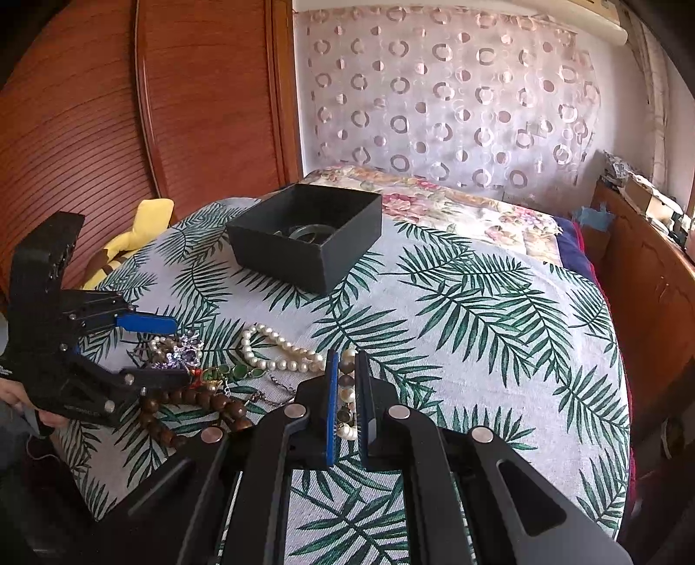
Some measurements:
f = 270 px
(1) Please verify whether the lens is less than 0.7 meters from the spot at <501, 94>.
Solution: Nope.
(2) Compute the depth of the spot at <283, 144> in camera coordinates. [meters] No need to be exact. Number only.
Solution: 1.24
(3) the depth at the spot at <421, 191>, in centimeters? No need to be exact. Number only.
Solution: 123
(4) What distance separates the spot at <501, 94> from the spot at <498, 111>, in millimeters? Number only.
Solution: 140
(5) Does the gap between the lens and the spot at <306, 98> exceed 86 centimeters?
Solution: Yep.
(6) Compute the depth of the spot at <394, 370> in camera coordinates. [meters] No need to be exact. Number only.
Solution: 0.19
